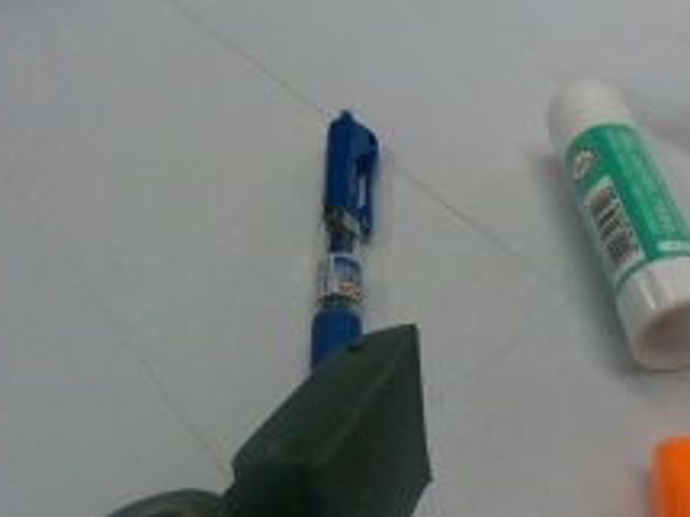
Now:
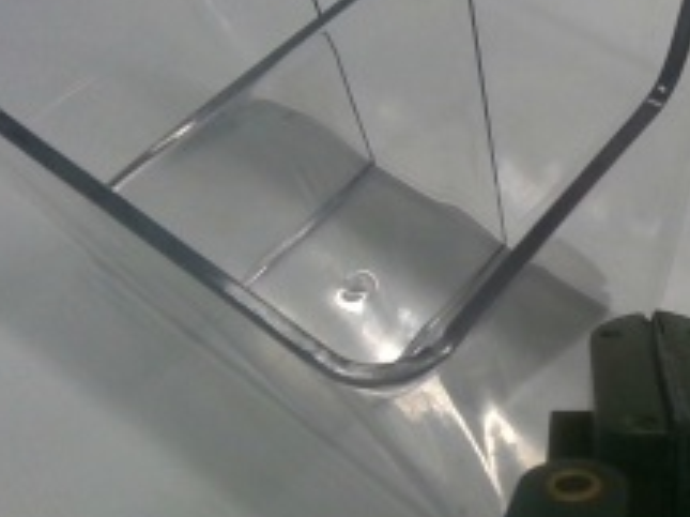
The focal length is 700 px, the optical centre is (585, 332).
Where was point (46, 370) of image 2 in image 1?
[518, 73]
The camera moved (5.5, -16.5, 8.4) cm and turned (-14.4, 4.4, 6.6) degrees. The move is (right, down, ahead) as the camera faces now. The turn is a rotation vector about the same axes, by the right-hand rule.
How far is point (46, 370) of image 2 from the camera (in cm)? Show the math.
Match in image 1: (518, 73)
Lens distortion: small
With the camera's turn undone = (518, 73) rotated by (14.4, -4.4, -6.6) degrees = (405, -143)
Shift in y = -143 − 370 = -513 px
Pixels from centre = -143 − 332 = -475 px
Depth = (focal length × move down − pixels from centre × move ahead) ÷ shift = (700 × (-16.5) − (-475) × 8.4) ÷ (-513) = (-11550 − (-3990)) ÷ (-513) = -7560 ÷ (-513) = 14.7 cm
